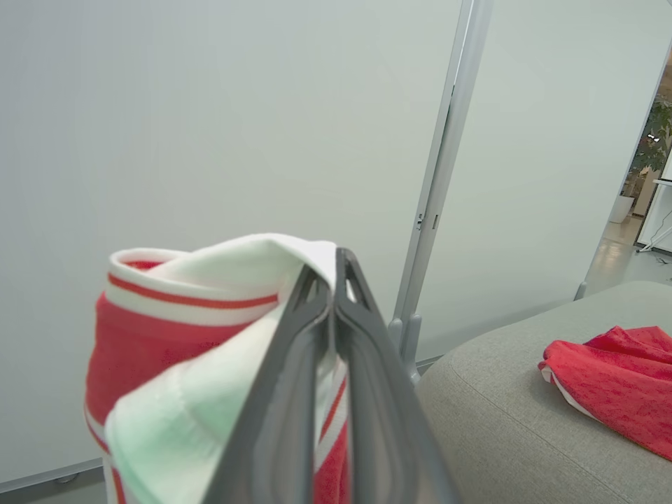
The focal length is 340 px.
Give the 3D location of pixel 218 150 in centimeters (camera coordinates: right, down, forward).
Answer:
(-16.6, -14.5, 47.5)

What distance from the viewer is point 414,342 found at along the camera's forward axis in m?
0.896

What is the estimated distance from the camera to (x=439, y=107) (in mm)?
678

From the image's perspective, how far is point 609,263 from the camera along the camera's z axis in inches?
118.69

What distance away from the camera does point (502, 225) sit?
940 millimetres

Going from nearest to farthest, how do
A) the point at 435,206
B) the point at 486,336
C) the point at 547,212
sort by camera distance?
the point at 486,336, the point at 435,206, the point at 547,212

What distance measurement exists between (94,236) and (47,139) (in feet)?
0.417

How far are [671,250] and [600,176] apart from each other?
3.106m

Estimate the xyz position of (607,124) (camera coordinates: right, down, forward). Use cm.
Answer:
(83.7, -39.4, 104.4)

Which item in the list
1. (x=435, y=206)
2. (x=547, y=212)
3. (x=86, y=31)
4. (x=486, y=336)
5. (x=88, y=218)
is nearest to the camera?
(x=86, y=31)

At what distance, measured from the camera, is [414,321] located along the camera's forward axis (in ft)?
2.860

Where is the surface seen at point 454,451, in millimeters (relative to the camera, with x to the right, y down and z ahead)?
(164, 276, 481)

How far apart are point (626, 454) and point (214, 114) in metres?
0.652

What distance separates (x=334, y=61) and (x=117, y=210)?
38.4 cm

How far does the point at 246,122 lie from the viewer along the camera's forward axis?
48.1 centimetres

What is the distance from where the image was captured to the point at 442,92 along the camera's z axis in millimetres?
668

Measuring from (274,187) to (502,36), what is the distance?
0.576m

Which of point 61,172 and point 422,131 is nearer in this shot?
point 61,172

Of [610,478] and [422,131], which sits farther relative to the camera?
[422,131]

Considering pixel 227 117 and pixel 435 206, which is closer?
pixel 227 117

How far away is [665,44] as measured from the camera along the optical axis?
1.073m

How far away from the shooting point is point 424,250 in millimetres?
810

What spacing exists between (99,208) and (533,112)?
36.65 inches
